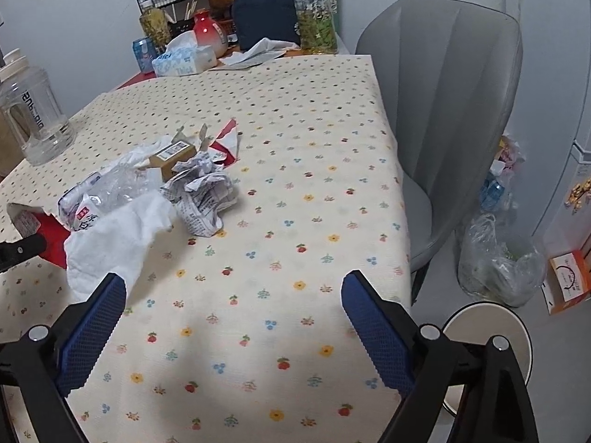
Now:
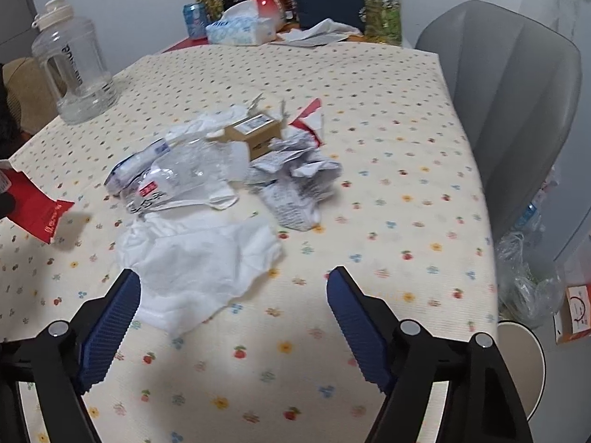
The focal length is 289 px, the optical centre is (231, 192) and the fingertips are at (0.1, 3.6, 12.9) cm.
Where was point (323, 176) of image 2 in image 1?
[215, 188]
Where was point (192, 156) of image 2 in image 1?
[116, 184]
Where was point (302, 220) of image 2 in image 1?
[204, 227]
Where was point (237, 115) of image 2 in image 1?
[163, 144]
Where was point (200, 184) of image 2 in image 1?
[125, 206]
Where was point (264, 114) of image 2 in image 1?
[183, 140]
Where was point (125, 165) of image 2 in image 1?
[67, 196]
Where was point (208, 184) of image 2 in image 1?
[132, 205]
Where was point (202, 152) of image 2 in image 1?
[125, 180]
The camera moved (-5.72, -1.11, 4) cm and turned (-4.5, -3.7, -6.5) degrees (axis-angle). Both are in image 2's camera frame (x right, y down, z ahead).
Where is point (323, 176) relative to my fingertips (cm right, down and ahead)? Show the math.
In image 1: (215, 188)
Lens distortion: small
Without the rotation = (215, 188) rotated by (4.5, 3.7, 6.5) degrees = (235, 165)
Shift in x = 235 - 323 = -88 px
Pixels from centre = 235 - 231 = 4 px
Depth = (focal length · move right - pixels from centre · move ahead) / shift = (289 · (-5.72) - 4 · 4) / (-88) = (-1653.08 - 16) / (-88) = -1669.08 / (-88) = 19.0 cm
Right of the camera ≈ 6.3 cm
Down from the camera ≈ -1.2 cm
From the fingertips = (right, down, depth) - fingertips = (6.3, -1.2, 19.0) - (0.1, 3.6, 12.9) = (6.2, -4.8, 6.1) cm
Between the fingers? no
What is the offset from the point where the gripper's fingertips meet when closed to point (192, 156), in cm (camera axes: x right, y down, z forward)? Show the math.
In image 1: (116, 184)
Lens distortion: too large to triangulate
Depth by eye ≈ 21.5 cm
Right of the camera ≈ -3.0 cm
Down from the camera ≈ -2.8 cm
From the fingertips = (right, down, depth) - fingertips = (-3.0, -2.8, 21.5) - (0.1, 3.6, 12.9) = (-3.1, -6.4, 8.6) cm
Between the fingers? no
